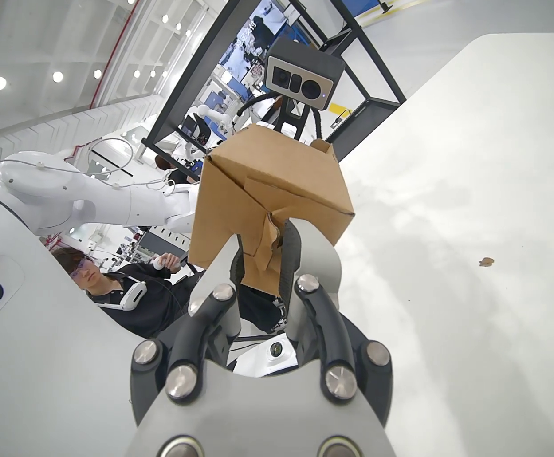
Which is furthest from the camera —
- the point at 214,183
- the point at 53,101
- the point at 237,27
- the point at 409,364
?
the point at 53,101

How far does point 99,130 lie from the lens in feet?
12.227

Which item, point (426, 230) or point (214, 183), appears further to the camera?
point (426, 230)

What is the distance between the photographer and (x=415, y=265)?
291 millimetres

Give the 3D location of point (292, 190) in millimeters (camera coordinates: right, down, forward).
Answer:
(8, -20, 122)

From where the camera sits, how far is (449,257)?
264 mm

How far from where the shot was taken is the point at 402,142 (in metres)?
0.429

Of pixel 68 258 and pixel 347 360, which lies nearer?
pixel 347 360

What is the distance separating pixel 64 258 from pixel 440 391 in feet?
3.989

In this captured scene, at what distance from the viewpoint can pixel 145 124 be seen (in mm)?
4512

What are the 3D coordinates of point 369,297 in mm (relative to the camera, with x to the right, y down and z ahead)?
(133, 101, 315)

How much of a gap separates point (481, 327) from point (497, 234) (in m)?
0.108

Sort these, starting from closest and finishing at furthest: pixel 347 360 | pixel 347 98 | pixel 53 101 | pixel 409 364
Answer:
pixel 347 360 < pixel 409 364 < pixel 347 98 < pixel 53 101

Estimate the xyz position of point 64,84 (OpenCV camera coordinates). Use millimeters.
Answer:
(-3719, -2505, 3295)

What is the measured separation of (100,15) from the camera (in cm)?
305.7

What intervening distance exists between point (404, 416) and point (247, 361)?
59.2 cm

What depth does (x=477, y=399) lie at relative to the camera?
0.600 feet

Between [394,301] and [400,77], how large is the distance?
200.8 centimetres

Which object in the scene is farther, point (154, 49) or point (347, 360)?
point (154, 49)

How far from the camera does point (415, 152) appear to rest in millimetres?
391

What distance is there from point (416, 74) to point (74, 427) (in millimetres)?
2233

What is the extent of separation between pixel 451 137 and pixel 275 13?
416.2 cm

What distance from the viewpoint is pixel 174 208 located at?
18.35 inches
